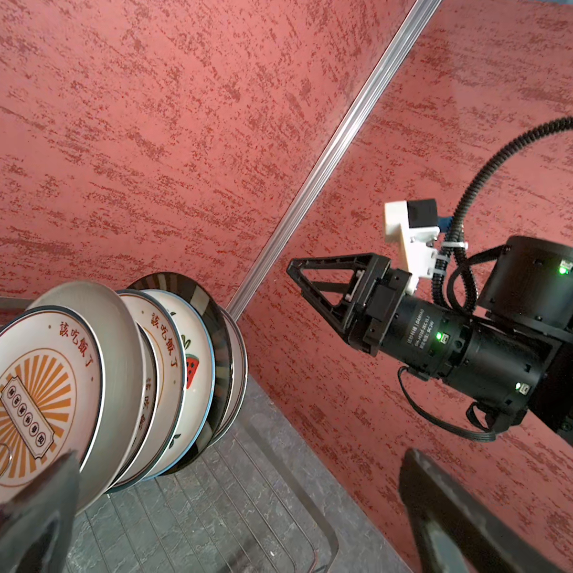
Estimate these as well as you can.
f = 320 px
[request] After exchanging the two side halves of this picture, would the right half contain the part of the plate seen at column 28, row 404?
a. yes
b. no
[reply] a
[request] Should the camera pan left to bring the plate seen at column 28, row 404 to the centre of the shot?
a. no
b. yes
[reply] b
